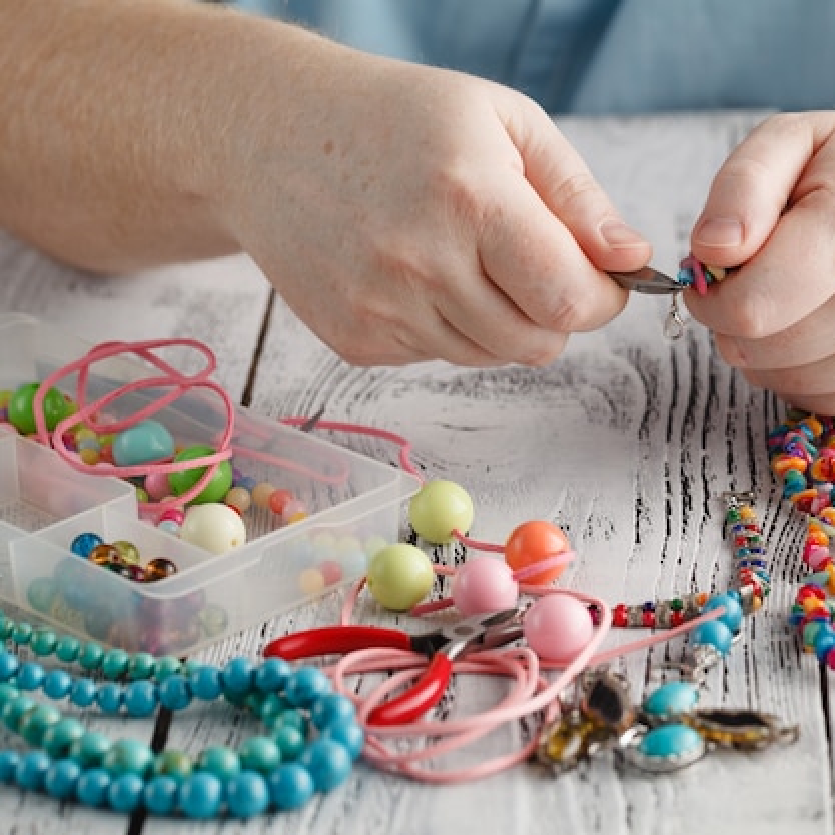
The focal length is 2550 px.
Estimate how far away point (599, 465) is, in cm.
108.8
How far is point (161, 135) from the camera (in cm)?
112.1
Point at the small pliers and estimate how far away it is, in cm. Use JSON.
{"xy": [415, 643], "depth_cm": 93.7}
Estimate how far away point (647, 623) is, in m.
0.964
